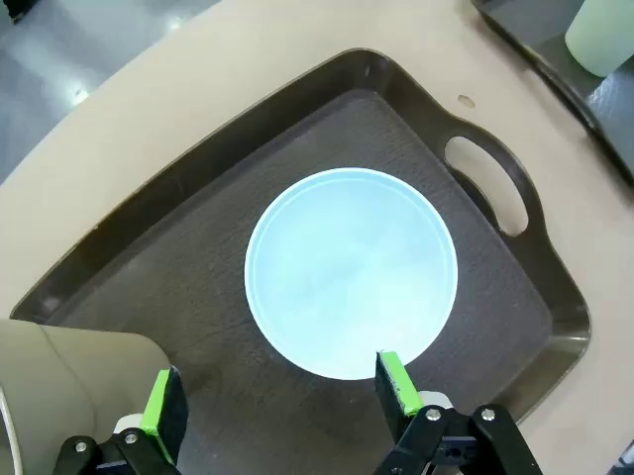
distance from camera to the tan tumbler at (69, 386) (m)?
0.12 metres

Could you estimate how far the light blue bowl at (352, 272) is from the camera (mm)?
187 millimetres

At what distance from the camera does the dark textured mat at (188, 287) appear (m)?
0.24 metres

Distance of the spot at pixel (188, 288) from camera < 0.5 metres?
yes

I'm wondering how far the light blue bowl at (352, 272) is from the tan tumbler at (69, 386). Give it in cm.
15 centimetres

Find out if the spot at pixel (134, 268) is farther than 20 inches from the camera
no

